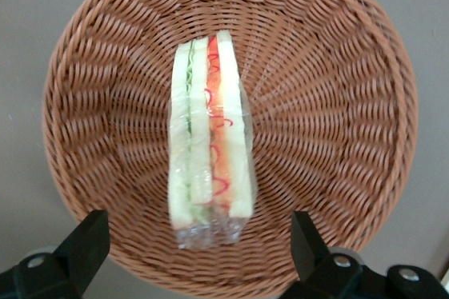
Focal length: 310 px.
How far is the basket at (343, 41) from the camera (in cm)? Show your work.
Actual span ≈ 29.0 cm
Opposite edges: (65, 202), (392, 26)
Span in the image = sqrt((392 - 65)^2 + (202 - 26)^2) = 371 px
Distance = focal length * actual span / span in the image = 310 * 29.0 / 371 = 24.2 cm
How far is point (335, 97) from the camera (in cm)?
27.6
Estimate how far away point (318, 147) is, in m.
0.282
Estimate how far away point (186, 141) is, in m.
0.200
